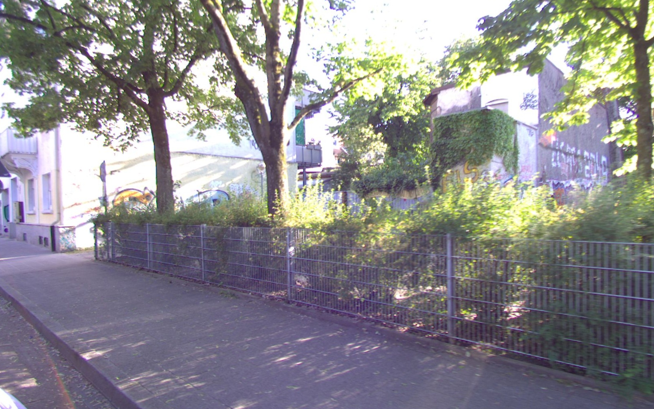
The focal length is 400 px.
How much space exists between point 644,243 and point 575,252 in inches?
18.8

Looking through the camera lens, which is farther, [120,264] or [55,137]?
[55,137]

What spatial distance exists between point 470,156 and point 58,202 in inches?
607

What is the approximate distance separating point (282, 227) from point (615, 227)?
419cm

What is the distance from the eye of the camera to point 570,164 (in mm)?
21920

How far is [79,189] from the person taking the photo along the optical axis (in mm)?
15315

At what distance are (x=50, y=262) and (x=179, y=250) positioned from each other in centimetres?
691

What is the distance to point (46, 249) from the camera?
53.8 ft

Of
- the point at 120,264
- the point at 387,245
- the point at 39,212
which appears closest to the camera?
the point at 387,245

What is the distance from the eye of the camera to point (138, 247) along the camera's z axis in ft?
32.9

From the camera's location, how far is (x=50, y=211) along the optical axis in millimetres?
16051

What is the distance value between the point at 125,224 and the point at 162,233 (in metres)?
2.29

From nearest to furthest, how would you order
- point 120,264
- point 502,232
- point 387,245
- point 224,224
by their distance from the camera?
point 502,232 < point 387,245 < point 224,224 < point 120,264

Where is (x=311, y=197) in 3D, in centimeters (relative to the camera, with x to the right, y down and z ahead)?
(-23, -11, 613)

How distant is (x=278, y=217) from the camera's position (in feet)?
20.5

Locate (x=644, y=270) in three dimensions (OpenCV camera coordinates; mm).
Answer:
(2407, 491, 2979)

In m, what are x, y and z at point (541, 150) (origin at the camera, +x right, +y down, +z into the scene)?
(9.94, -2.45, 18.49)

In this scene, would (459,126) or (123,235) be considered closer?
(123,235)

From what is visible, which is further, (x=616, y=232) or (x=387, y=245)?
(x=387, y=245)

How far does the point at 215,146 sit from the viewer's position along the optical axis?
63.6ft

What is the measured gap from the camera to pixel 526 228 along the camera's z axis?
3.89 m

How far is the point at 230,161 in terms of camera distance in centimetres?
1985

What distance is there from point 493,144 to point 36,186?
63.1ft
